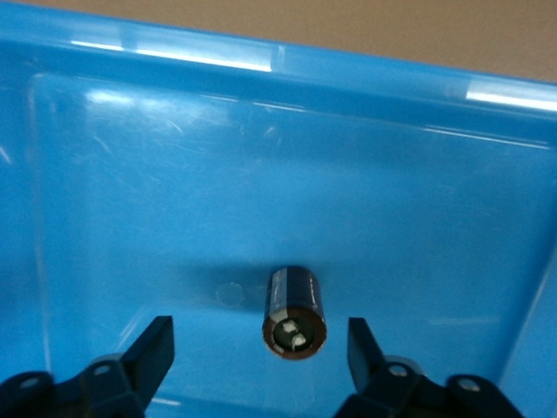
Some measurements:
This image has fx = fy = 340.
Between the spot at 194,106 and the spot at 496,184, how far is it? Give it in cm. roughly 15.9 centimeters
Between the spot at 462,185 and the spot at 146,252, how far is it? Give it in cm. roughly 17.5 centimeters
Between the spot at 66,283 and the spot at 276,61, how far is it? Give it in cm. roughly 17.4 centimeters
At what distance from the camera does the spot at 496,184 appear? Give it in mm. roughly 173 millimeters
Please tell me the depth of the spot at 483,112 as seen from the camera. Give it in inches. roughly 5.6 inches
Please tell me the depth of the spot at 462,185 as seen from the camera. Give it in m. roughly 0.174 meters
